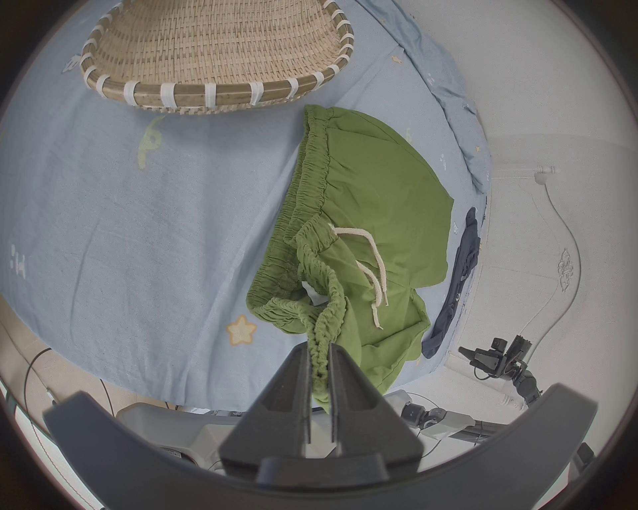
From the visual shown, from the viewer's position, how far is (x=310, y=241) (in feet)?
0.497

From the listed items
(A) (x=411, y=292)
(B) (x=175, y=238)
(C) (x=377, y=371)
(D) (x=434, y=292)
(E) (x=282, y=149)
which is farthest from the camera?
(D) (x=434, y=292)

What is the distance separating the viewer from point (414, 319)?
1.139 feet

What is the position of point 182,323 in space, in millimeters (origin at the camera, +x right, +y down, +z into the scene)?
(-137, 69, 138)

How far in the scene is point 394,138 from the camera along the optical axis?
9.57 inches

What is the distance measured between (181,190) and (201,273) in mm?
80

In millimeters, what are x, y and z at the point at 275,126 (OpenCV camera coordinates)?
(-47, -140, 157)

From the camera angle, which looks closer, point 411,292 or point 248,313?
point 248,313

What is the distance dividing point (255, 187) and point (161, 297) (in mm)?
141

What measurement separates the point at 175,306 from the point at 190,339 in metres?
0.039

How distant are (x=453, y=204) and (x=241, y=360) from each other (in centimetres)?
67.8

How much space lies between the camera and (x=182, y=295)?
0.449ft

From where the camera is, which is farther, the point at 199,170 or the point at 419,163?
the point at 419,163

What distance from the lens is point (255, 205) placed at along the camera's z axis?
0.535 ft

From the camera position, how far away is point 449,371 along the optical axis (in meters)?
0.683

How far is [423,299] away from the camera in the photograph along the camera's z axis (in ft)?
1.351

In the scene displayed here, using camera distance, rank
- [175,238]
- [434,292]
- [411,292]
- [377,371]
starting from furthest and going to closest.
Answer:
[434,292]
[411,292]
[377,371]
[175,238]

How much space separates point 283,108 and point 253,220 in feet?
0.440

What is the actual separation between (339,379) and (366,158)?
0.239 m

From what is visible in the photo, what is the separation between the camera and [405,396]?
46.2cm

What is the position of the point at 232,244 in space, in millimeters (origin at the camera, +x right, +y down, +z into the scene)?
(-84, -11, 157)

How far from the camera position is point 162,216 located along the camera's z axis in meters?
0.119

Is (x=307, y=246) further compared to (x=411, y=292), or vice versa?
(x=411, y=292)
